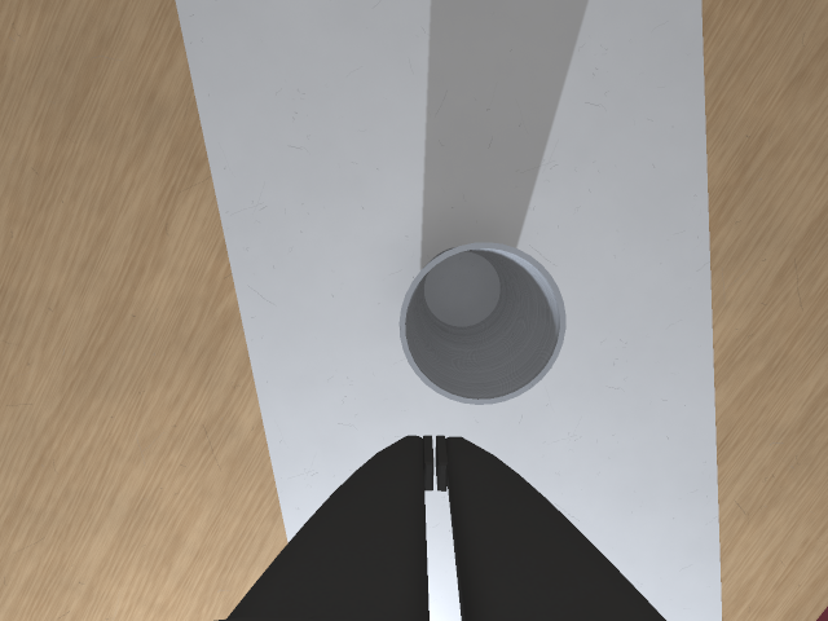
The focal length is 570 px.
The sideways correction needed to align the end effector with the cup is 4 cm to the right.
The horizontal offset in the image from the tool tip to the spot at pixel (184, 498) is 18 cm to the left.
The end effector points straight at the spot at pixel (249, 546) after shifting 13 cm to the left and 21 cm down.
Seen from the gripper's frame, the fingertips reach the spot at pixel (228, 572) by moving 15 cm to the left, 23 cm down and 25 cm forward.
